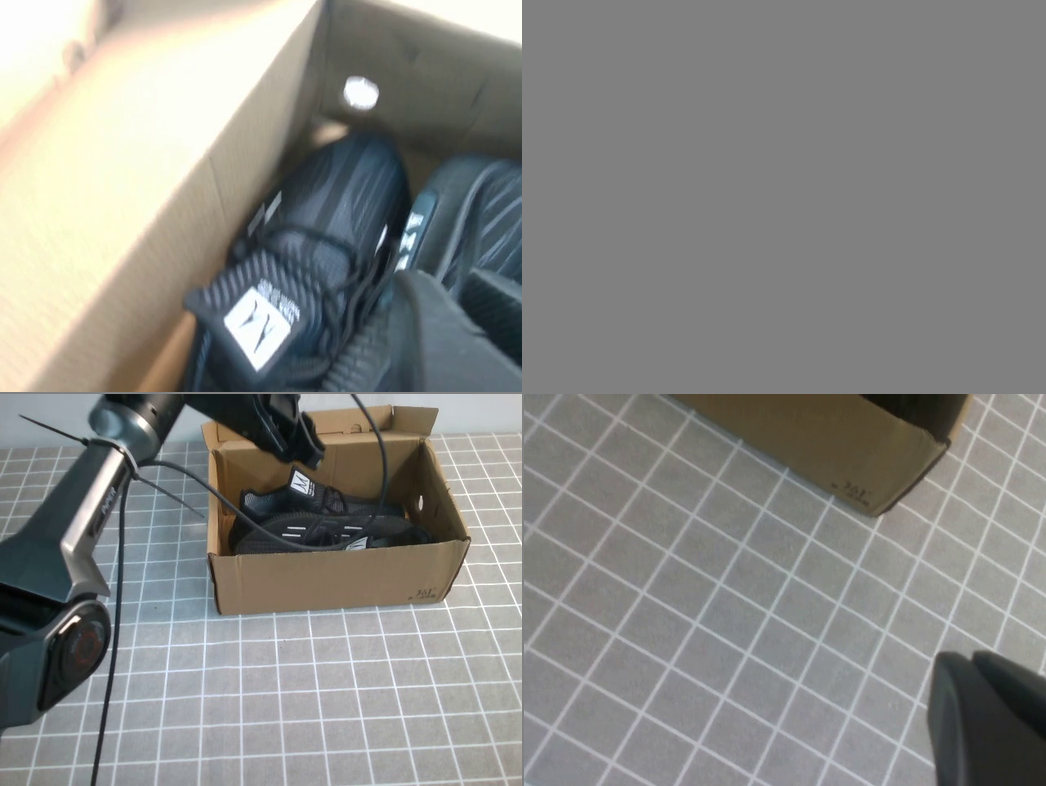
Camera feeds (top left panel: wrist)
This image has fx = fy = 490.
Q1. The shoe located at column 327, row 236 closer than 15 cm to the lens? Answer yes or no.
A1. no

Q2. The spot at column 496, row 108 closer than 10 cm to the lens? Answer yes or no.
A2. no

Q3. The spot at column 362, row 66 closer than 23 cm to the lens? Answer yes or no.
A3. no

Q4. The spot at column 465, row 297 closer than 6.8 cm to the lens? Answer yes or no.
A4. no

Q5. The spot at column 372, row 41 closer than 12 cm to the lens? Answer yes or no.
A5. no

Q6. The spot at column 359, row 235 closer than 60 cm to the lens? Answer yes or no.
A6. yes

